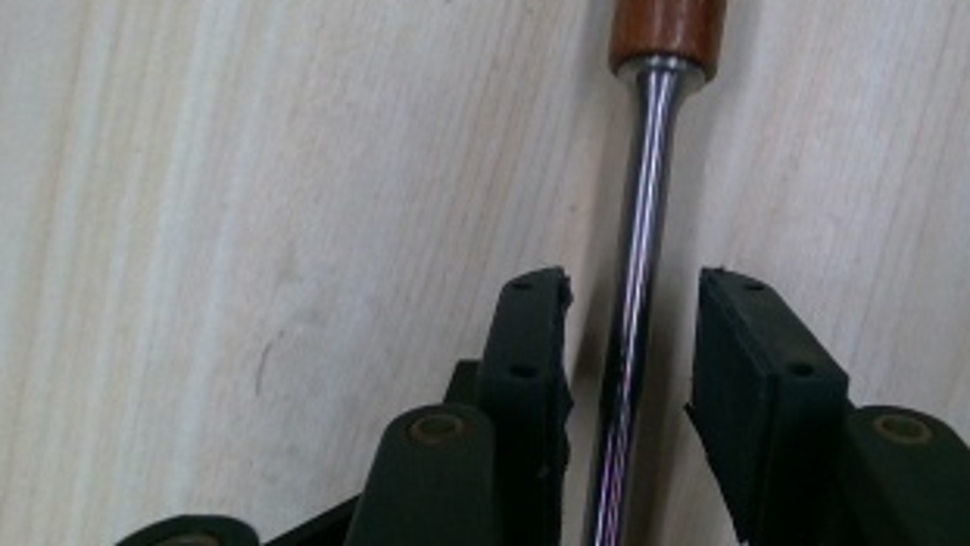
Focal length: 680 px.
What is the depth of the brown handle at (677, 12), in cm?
9.6
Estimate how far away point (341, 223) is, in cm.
12.1
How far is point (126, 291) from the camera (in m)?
0.12
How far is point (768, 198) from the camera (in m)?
0.12
